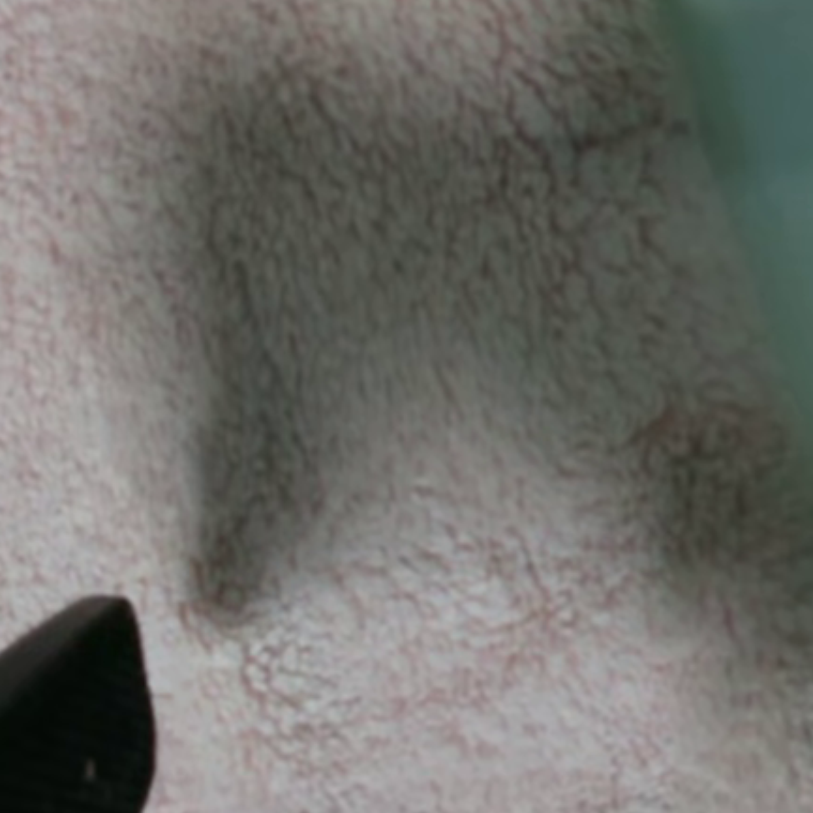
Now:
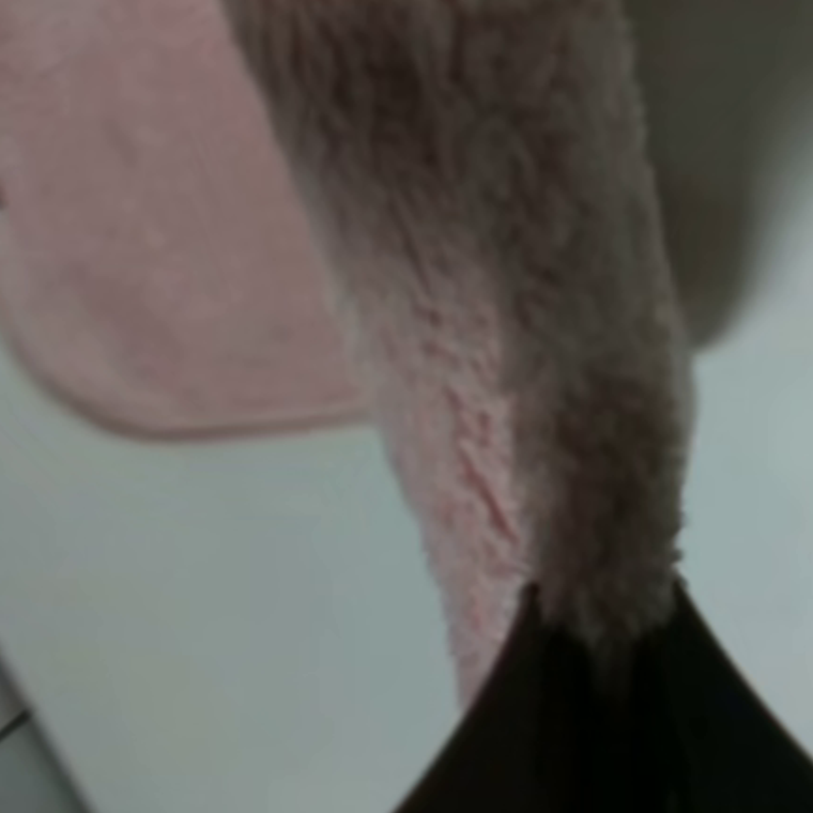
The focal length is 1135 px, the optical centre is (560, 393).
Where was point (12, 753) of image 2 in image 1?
out of view
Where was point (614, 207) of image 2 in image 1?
moved
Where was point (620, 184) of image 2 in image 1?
moved
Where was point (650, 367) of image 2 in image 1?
moved
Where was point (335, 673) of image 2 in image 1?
out of view
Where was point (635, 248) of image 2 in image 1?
moved
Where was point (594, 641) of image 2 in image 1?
moved
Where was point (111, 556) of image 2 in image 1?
out of view
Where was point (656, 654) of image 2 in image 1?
on the gripper
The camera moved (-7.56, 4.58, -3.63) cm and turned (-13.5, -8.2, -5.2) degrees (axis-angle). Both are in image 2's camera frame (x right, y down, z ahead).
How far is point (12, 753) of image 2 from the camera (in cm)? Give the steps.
In image 1: out of view, so can't triangulate
Estimated depth ≈ 41.7 cm
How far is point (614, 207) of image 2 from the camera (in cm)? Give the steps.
In image 1: it moved, so can't triangulate
Estimated depth ≈ 9.8 cm
